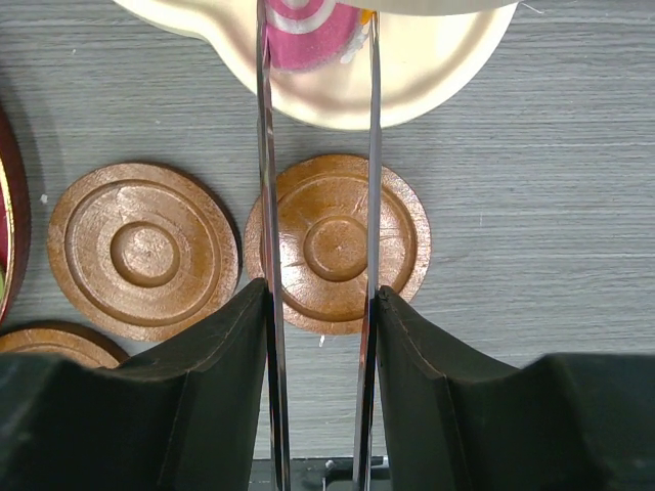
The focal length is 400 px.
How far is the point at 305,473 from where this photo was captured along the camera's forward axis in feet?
0.96

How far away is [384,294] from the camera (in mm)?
133

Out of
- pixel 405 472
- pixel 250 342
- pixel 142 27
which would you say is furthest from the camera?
pixel 142 27

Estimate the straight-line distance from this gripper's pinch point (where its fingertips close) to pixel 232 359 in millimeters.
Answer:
61

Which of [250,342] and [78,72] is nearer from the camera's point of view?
[250,342]

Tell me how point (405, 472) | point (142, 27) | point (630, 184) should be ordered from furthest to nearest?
point (630, 184), point (142, 27), point (405, 472)

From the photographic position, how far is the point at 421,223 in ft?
0.75

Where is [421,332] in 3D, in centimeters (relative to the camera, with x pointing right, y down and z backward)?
(2.2, 2.1, -9.6)

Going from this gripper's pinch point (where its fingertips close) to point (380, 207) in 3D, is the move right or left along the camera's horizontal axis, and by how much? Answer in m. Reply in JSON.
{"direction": "right", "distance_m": 0.031}

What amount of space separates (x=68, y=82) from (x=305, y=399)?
0.24 meters

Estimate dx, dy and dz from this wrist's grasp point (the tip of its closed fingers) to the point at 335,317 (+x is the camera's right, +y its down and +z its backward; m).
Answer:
(0.007, 0.027, -0.097)

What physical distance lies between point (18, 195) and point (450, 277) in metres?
0.25

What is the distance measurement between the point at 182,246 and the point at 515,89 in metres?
0.21

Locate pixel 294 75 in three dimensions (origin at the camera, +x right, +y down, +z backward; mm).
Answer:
(-18, -87, -205)

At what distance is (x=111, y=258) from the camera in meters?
0.23

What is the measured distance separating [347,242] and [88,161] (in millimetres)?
154

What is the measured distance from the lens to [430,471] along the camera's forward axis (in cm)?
7.3

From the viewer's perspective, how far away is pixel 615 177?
0.773 feet

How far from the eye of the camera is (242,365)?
10.3 centimetres

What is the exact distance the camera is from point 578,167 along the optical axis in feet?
0.77

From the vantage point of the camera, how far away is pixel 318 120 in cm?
21.0

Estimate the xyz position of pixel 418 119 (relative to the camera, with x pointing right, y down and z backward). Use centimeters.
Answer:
(5.0, -7.0, -22.3)

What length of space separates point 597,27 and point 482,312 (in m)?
0.17

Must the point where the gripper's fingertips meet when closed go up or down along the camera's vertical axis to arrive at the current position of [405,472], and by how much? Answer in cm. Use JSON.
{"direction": "down", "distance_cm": 3.4}

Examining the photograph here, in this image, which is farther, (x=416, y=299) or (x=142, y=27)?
(x=416, y=299)

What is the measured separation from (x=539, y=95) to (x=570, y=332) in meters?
0.15

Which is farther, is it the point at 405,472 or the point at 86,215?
the point at 86,215
